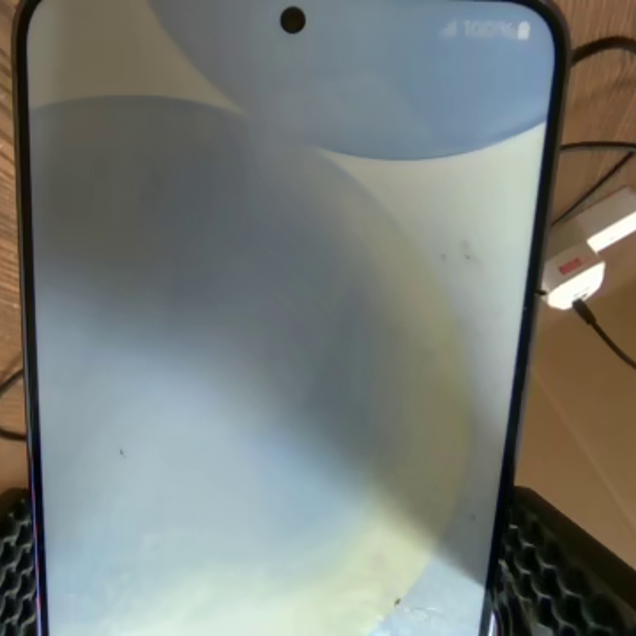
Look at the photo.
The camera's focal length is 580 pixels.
[request] How far must the fingertips go to be at the phone located at (285, 152) in millimeters? Just the number.
[reply] 59
